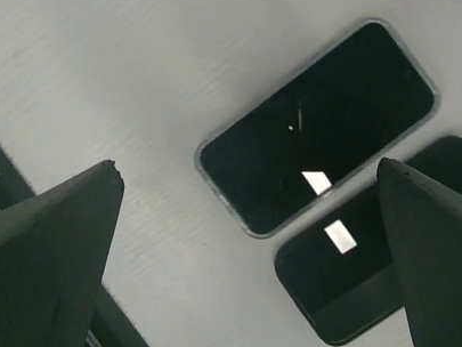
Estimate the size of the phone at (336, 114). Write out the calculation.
Actual size ≈ 14.7 cm
Endpoints: (223, 200), (412, 58)
Apparent size = √((412 − 223)² + (200 − 58)²) = 236 px
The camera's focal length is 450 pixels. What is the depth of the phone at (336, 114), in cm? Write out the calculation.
Distance from the camera = focal length × actual size ÷ apparent size = 450 × 14.7 ÷ 236 = 28.0 cm
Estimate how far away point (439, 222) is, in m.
0.10
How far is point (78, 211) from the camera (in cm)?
11.3
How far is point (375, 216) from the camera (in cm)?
28.3
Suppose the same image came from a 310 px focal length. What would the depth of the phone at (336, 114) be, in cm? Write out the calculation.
Distance from the camera = focal length × actual size ÷ apparent size = 310 × 14.7 ÷ 236 = 19.3 cm
